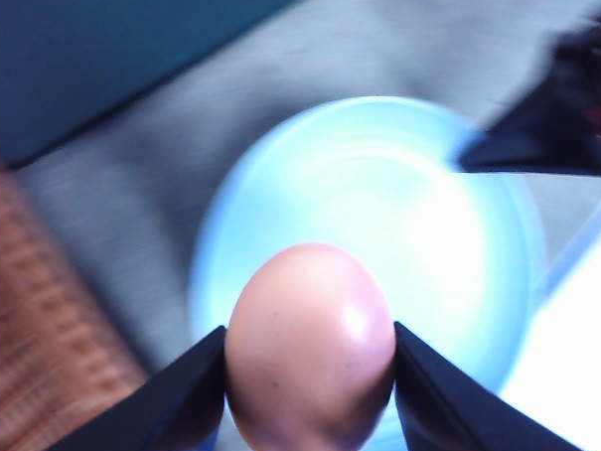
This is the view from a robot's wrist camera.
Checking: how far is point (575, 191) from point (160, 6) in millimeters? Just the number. 344
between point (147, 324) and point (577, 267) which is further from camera point (577, 267)
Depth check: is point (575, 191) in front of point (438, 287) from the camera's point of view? no
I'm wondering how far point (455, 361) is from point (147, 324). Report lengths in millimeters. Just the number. 202
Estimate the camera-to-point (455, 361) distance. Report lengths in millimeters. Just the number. 306
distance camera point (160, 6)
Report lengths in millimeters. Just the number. 307
